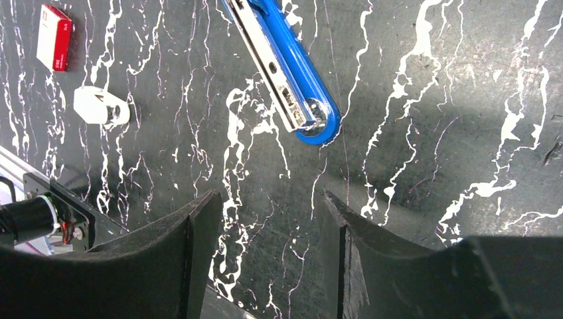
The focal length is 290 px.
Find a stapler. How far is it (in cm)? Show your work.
Location: (307, 109)
Endpoints: (262, 77), (308, 55)
Size in the image = sqrt((308 - 262)^2 + (77 - 55)^2) = 51 px
Actual size ≈ 3.8 cm
Depth = focal length * actual size / size in the image = 290 * 3.8 / 51 = 21.6 cm
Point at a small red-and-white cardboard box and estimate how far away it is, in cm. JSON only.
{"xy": [55, 24], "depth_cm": 34.2}
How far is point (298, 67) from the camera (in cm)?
20.7
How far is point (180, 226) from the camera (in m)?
0.094
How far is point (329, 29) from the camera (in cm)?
20.3
